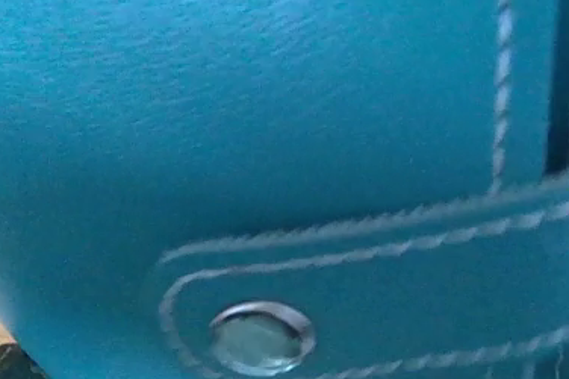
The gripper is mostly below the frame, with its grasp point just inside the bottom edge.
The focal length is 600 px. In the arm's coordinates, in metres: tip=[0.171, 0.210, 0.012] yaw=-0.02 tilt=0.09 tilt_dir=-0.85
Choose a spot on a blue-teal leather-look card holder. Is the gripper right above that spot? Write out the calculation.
Blue-teal leather-look card holder: at (244, 91)
Where the gripper would land: (299, 373)
Offset right in the image ≈ -0.006 m
Offset up in the image ≈ 0.055 m
Image right, in the arm's axes = (cos(yaw), sin(yaw)) = (cos(-0.02), sin(-0.02)) = (1.000, -0.020)
Image up, in the arm's axes = (-sin(yaw), cos(yaw)) = (0.020, 1.000)
Move = offset right × image right + offset up × image up = -0.006 × (1.000, -0.020) + 0.055 × (0.020, 1.000) = (-0.005, 0.055) m
New position = tip + move = (0.171, 0.210) + (-0.005, 0.055) = (0.166, 0.265) m
Length of the move = √((-0.005)² + 0.055²) = 0.055 m
Lined up (within 0.02 m)? 0.055 ≥ 0.02, so no
